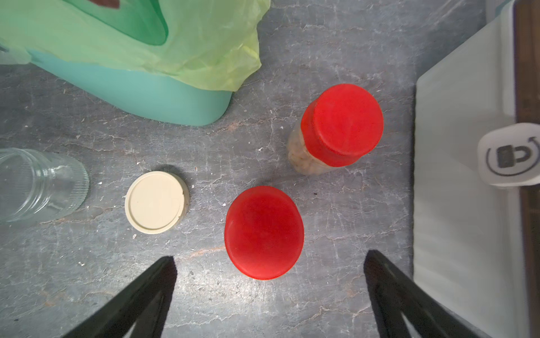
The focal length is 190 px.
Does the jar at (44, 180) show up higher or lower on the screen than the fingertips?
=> The jar at (44, 180) is higher in the image.
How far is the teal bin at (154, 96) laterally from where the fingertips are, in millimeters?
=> Probably 111 millimeters to the left.
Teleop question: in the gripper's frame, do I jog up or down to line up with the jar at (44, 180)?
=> Go down.
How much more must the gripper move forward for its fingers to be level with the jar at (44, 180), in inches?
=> 4.7 inches more.
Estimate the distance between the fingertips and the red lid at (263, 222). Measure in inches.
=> Estimated at 2.4 inches.
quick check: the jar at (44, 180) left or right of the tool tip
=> For the jar at (44, 180), it's left.
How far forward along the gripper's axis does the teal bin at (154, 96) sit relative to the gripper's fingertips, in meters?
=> Around 0.130 meters to go.
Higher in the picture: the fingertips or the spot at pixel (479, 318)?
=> In the picture, the fingertips appear higher than the spot at pixel (479, 318).
